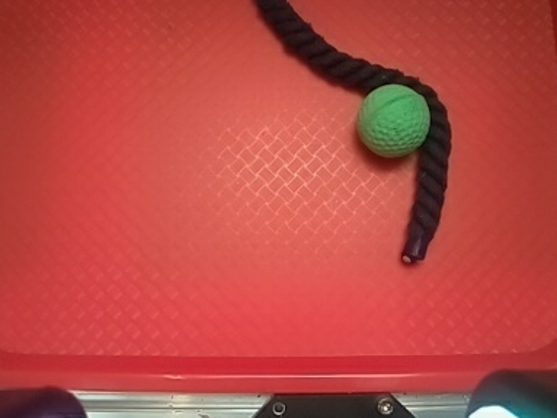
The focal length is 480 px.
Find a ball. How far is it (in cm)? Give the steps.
Location: (393, 121)
Endpoints: (358, 121), (429, 121)
Size in the image = 429 - 358 = 71 px
True size ~ 4.0 cm
Distance from the camera = focal length * true size / size in the image = 480 * 4.0 / 71 = 27.0 cm
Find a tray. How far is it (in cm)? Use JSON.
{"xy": [117, 252], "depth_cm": 29.5}
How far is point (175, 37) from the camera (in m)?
0.308
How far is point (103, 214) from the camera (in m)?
0.297
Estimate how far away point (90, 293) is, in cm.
29.2
